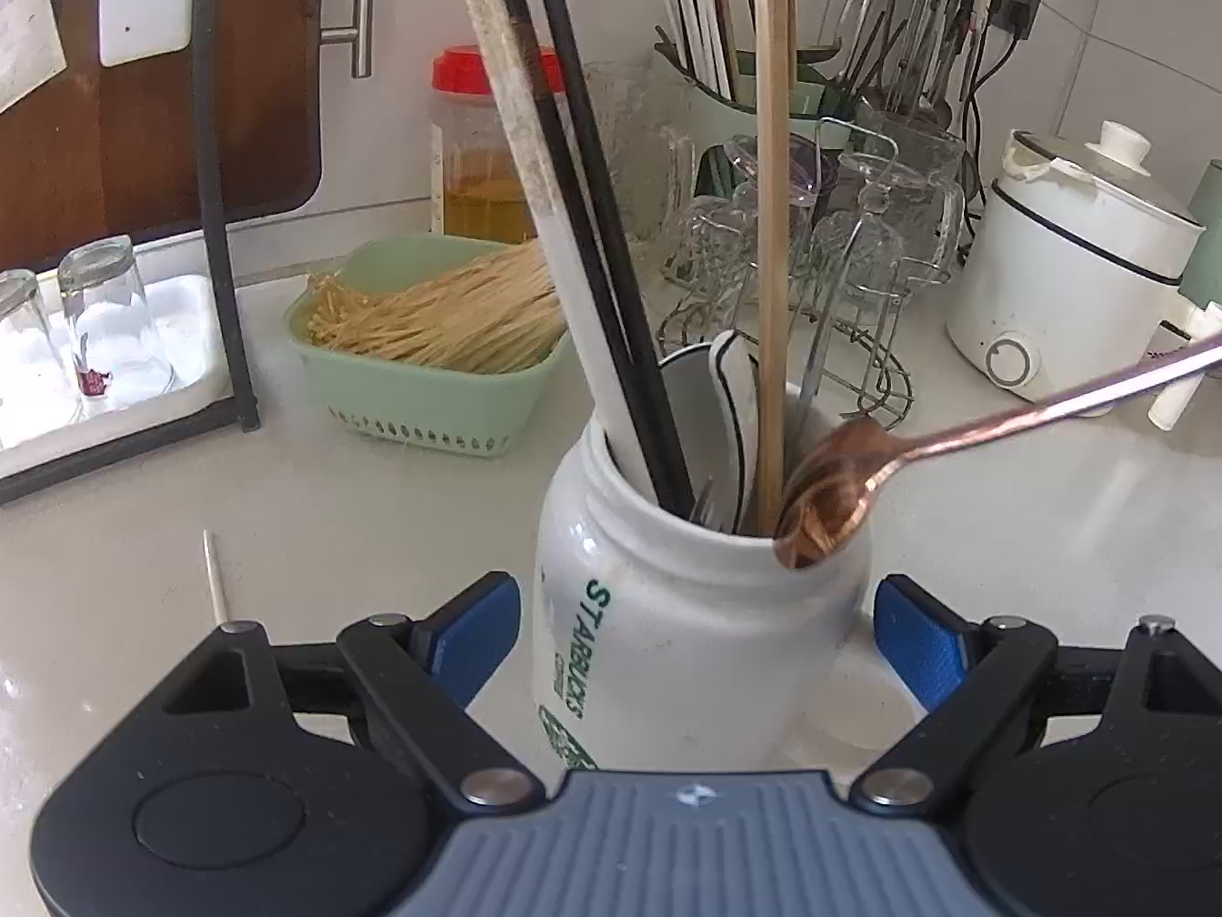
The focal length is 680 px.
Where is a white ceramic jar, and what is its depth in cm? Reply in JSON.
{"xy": [677, 644], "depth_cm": 15.0}
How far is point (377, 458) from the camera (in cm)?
31.3
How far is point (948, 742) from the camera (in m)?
0.07
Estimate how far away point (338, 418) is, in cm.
32.9
